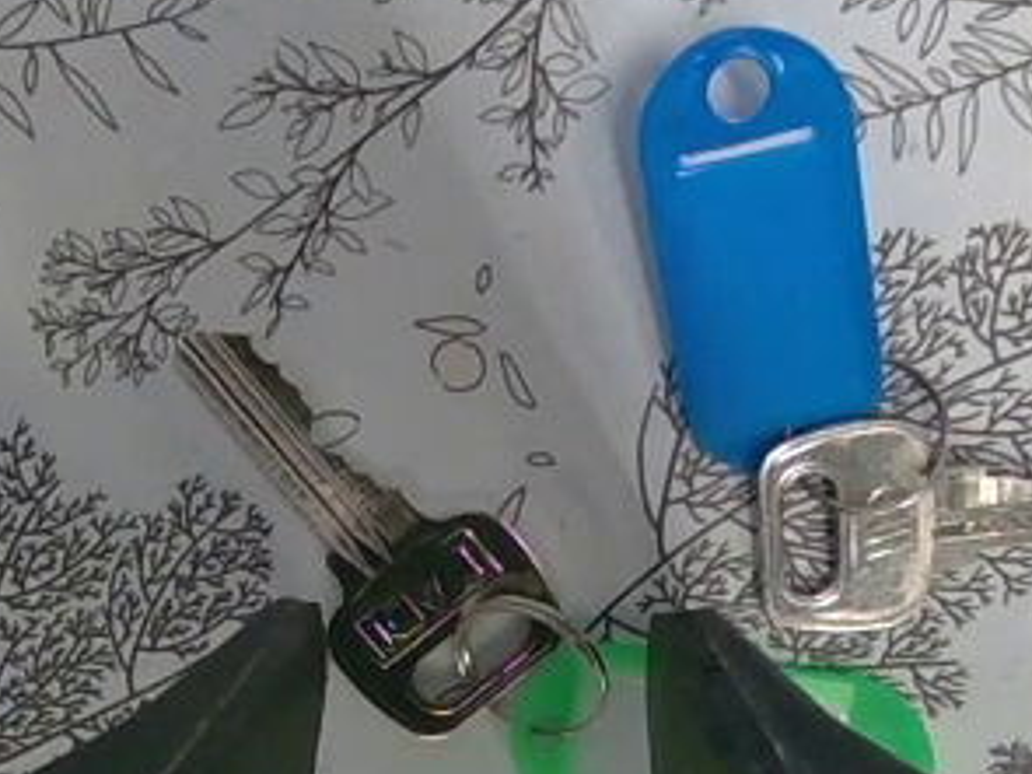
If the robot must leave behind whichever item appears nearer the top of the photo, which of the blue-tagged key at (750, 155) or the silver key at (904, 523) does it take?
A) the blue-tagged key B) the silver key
B)

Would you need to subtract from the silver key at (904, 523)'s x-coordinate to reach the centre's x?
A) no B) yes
B)

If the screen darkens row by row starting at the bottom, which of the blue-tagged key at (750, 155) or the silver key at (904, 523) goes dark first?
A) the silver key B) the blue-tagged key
A)

